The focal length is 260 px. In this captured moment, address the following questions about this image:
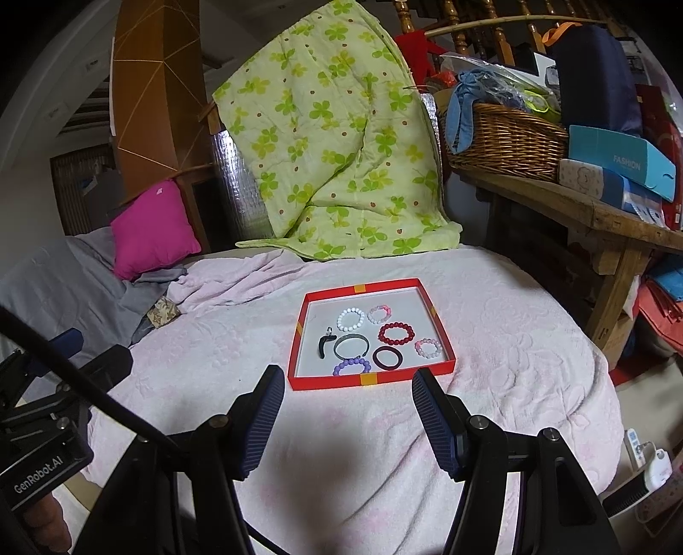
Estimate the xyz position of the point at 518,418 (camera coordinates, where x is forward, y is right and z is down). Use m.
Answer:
(0.285, 0.244, 0.167)

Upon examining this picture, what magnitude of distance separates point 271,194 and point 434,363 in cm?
94.2

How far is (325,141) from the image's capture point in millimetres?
875

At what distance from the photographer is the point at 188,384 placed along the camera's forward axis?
0.442 metres

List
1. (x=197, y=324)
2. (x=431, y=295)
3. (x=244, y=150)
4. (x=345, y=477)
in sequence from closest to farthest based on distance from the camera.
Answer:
1. (x=345, y=477)
2. (x=431, y=295)
3. (x=197, y=324)
4. (x=244, y=150)

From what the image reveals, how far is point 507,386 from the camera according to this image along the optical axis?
0.335 meters

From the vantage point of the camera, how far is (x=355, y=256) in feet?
2.728

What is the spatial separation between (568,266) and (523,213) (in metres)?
0.379

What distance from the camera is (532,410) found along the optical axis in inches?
11.29

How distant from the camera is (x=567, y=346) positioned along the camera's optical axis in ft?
1.186

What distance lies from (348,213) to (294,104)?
0.533 metres

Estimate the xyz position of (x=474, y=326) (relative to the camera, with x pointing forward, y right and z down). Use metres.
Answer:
(0.466, 0.248, 0.051)

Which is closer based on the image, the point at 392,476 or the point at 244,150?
the point at 392,476

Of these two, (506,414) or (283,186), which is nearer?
(506,414)

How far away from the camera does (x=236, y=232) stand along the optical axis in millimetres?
1182

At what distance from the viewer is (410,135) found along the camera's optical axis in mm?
869

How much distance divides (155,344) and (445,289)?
0.791 metres
